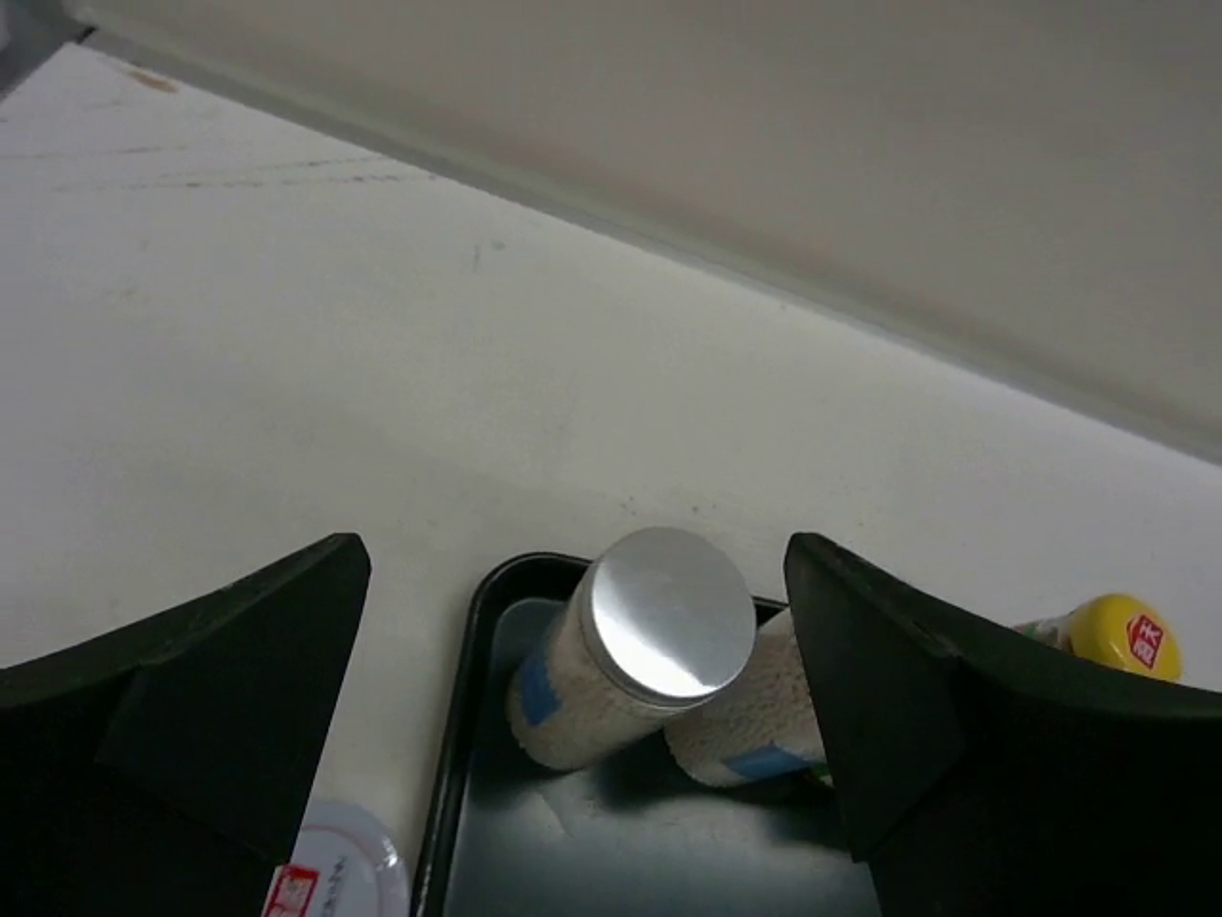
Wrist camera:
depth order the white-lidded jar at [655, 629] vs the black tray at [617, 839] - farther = black tray
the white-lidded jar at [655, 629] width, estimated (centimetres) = 5.0
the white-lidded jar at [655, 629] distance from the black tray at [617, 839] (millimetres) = 162
